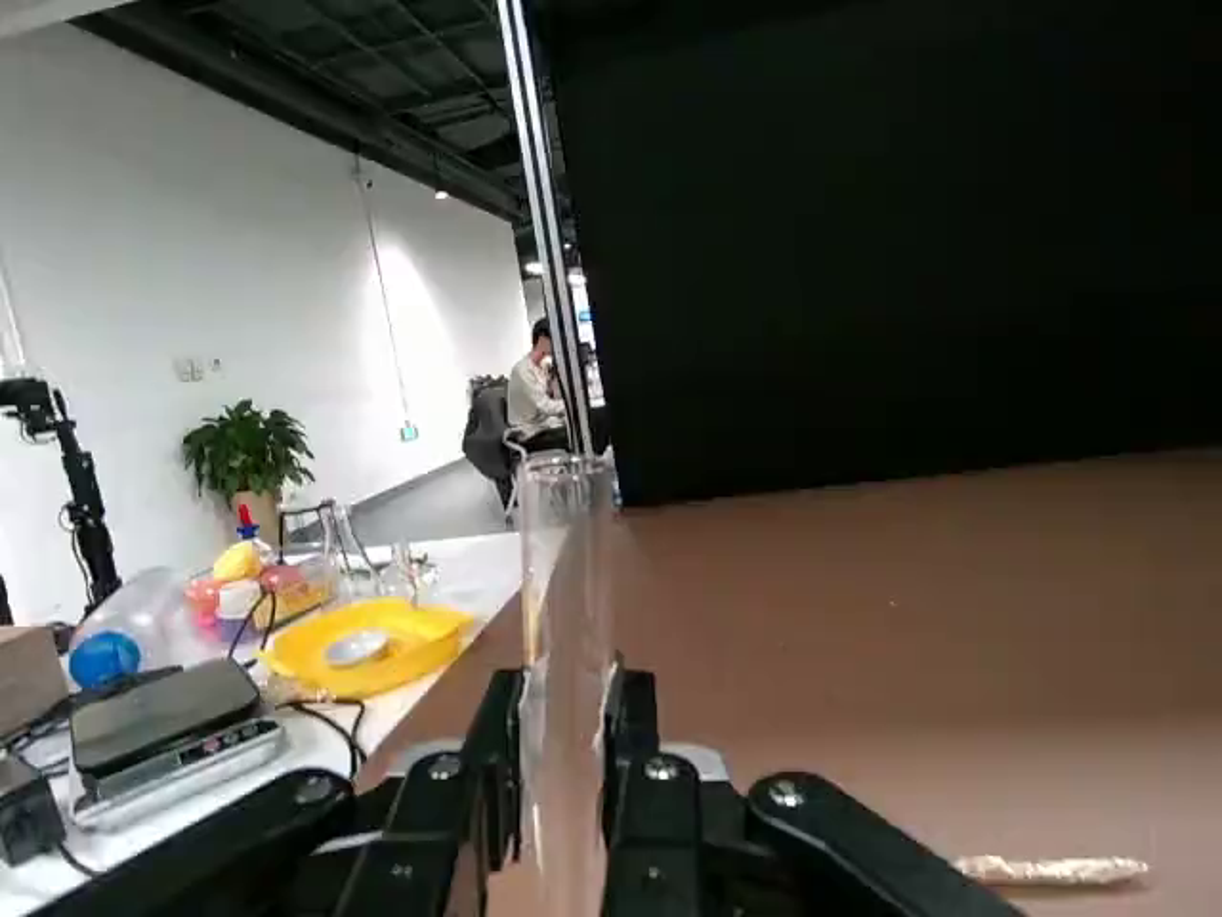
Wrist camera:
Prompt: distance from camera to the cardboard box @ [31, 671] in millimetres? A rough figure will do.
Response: 742 mm.

